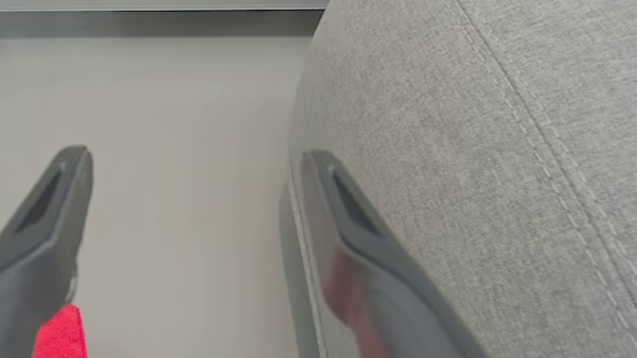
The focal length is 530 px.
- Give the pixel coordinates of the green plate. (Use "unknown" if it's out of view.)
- unknown
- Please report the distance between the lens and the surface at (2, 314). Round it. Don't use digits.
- seven centimetres
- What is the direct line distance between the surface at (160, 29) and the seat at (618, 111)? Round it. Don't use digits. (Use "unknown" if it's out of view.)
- sixty centimetres
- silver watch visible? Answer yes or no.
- no
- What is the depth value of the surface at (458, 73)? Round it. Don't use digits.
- twenty-four centimetres
